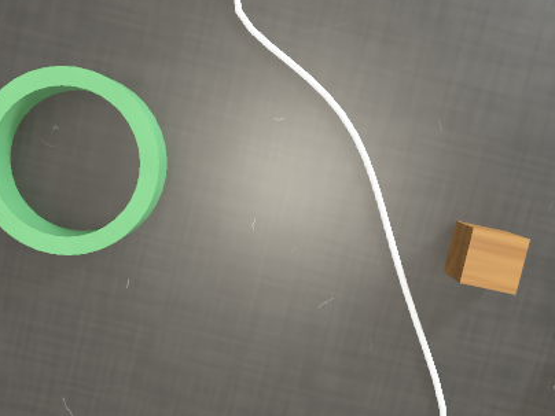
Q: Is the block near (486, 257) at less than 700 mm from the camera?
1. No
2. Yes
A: 2
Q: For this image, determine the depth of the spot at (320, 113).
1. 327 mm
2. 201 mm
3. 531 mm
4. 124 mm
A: 1
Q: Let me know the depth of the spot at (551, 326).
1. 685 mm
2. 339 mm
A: 2
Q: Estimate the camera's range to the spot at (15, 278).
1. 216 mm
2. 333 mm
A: 2
